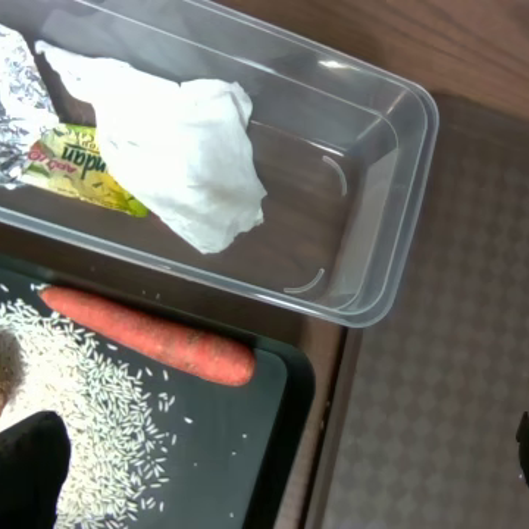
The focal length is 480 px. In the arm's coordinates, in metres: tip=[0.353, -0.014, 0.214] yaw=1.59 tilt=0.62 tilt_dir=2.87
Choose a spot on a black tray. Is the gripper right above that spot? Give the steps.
Black tray: pixel (225, 492)
Where the gripper would land: (228, 363)
Gap right in the image ≈ 0.002 m
Gap up in the image ≈ -0.083 m
Image right, in the arm's axes = (cos(yaw), sin(yaw)) = (cos(1.59), sin(1.59)) = (-0.019, 1.000)
Image up, in the arm's axes = (-sin(yaw), cos(yaw)) = (-1.000, -0.019)
Move = gap right × image right + gap up × image up = 0.002 × (-0.019, 1.000) + (-0.083) × (-1.000, -0.019) = (0.083, 0.004) m
Target = tip + move = (0.353, -0.014) + (0.083, 0.004) = (0.436, -0.010) m
Length of the move = √(0.083² + 0.004²) = 0.083 m
Lined up (within 0.02 m)? 0.083 ≥ 0.02, so no
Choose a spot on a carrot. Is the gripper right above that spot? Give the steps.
Carrot: pixel (196, 351)
Where the gripper would land: (228, 363)
Gap right in the image ≈ -0.019 m
Gap up in the image ≈ 0.007 m
Image right, in the arm's axes = (cos(yaw), sin(yaw)) = (cos(1.59), sin(1.59)) = (-0.019, 1.000)
Image up, in the arm's axes = (-sin(yaw), cos(yaw)) = (-1.000, -0.019)
Move = gap right × image right + gap up × image up = -0.019 × (-0.019, 1.000) + 0.007 × (-1.000, -0.019) = (-0.007, -0.019) m
Target = tip + move = (0.353, -0.014) + (-0.007, -0.019) = (0.346, -0.033) m
Length of the move = √((-0.007)² + (-0.019)²) = 0.02025 m
Lined up (within 0.02 m)? 0.02025 ≥ 0.02, so no
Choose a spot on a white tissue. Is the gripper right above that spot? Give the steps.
White tissue: pixel (172, 141)
Where the gripper would land: (228, 363)
Gap right in the image ≈ -0.037 m
Gap up in the image ≈ 0.134 m
Image right, in the arm's axes = (cos(yaw), sin(yaw)) = (cos(1.59), sin(1.59)) = (-0.019, 1.000)
Image up, in the arm's axes = (-sin(yaw), cos(yaw)) = (-1.000, -0.019)
Move = gap right × image right + gap up × image up = -0.037 × (-0.019, 1.000) + 0.134 × (-1.000, -0.019) = (-0.133, -0.040) m
Target = tip + move = (0.353, -0.014) + (-0.133, -0.040) = (0.220, -0.054) m
Length of the move = √((-0.133)² + (-0.040)²) = 0.139 m
Lined up (within 0.02 m)? 0.139 ≥ 0.02, so no
